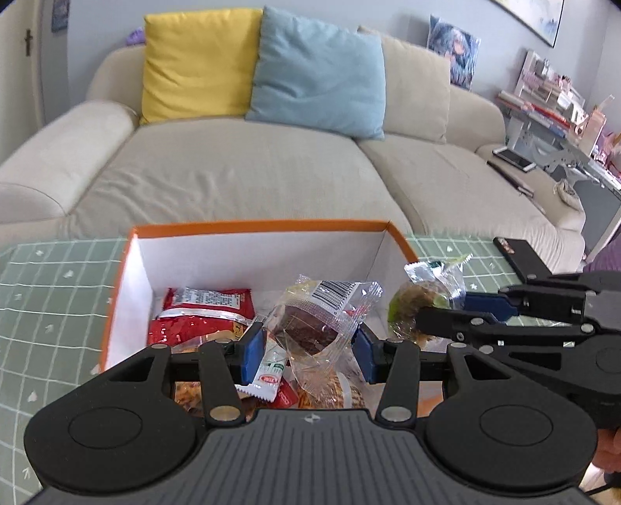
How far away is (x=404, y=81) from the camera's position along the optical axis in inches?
35.53

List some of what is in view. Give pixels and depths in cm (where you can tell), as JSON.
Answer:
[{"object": "orange box", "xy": [263, 227], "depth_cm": 30.3}, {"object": "clear-wrapped brown cake", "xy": [310, 331]}]

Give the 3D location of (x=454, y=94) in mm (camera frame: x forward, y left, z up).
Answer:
(1083, -658, 731)

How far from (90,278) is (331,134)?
75.1 centimetres

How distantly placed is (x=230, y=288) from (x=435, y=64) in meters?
1.16

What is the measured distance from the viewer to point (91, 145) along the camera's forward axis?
566mm

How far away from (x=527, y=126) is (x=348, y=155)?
52.86 inches

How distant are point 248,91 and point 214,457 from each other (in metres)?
0.97

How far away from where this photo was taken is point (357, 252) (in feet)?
1.19

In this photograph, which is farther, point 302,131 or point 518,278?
point 302,131

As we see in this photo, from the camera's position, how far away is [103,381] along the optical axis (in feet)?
0.20

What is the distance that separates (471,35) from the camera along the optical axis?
3.184 ft

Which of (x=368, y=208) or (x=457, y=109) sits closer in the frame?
(x=368, y=208)

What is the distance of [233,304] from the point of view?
0.32m

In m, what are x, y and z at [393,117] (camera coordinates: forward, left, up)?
(0.942, -0.296, 0.487)

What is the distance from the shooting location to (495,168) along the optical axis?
3.297ft

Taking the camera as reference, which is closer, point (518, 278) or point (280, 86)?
point (518, 278)

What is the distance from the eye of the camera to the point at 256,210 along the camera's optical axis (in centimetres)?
51.4
